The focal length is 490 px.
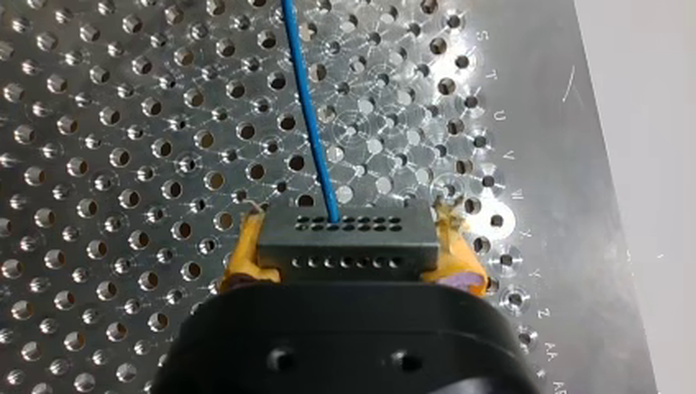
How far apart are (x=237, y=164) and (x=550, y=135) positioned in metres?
0.157

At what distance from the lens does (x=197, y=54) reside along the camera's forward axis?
0.237 meters

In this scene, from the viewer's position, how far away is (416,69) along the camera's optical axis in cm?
24.5

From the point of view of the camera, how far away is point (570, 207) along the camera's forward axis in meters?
0.249

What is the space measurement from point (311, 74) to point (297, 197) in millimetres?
61

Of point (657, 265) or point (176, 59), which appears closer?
point (176, 59)

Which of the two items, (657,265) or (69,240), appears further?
(657,265)

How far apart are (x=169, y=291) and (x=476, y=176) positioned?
0.527ft

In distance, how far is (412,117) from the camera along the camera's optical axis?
24.4 centimetres

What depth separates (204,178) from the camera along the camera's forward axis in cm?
23.8

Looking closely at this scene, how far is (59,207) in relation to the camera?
234 mm

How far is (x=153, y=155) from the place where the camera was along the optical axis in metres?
0.236

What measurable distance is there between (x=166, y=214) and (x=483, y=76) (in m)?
0.170

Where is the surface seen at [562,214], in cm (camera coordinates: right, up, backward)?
(10.9, -0.6, -24.9)

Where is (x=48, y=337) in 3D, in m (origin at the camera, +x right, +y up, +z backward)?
(-0.141, -0.064, -0.233)

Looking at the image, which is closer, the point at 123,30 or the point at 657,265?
the point at 123,30

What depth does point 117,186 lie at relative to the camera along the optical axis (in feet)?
0.772

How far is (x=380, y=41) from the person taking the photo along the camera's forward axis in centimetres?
24.3

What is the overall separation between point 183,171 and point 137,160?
2.2 cm

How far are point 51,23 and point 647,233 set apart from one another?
12.42 inches

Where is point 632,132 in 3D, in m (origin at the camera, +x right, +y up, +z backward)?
(0.149, 0.037, -0.257)
